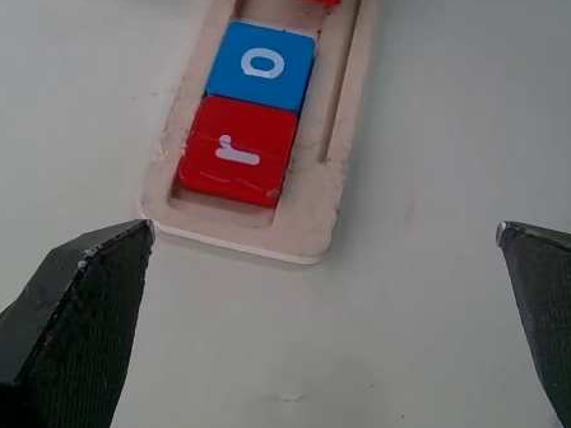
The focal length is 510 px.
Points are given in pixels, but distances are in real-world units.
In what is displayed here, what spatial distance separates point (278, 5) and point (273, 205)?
0.270 feet

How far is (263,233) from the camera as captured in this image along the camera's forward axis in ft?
0.482

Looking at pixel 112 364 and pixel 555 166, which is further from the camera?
pixel 555 166

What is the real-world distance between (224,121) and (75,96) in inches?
2.16

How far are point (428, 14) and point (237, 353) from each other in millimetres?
142

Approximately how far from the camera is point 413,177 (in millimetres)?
162

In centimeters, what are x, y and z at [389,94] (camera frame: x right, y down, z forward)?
(3.6, -4.1, 17.3)

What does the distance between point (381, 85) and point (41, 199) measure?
0.386 ft

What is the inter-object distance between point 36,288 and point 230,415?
8.0 cm

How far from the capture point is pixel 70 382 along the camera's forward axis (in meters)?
0.066

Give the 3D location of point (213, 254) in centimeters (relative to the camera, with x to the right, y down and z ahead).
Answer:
(-2.1, 1.2, 14.9)

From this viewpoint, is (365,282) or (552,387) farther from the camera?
(365,282)

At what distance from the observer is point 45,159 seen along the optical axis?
15.8 centimetres

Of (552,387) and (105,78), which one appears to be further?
(105,78)

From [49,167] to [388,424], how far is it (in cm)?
12.6

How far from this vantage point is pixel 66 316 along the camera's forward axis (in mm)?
65

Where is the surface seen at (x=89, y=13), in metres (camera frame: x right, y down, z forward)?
(-0.072, -0.074, 0.180)

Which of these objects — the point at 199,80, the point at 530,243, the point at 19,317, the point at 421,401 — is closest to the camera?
the point at 19,317

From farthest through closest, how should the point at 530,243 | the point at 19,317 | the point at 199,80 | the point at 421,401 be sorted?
1. the point at 199,80
2. the point at 421,401
3. the point at 530,243
4. the point at 19,317

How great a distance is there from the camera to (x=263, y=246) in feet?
0.479

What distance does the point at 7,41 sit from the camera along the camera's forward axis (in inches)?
6.84

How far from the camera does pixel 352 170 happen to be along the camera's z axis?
6.37 inches

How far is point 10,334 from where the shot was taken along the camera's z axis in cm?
6.2
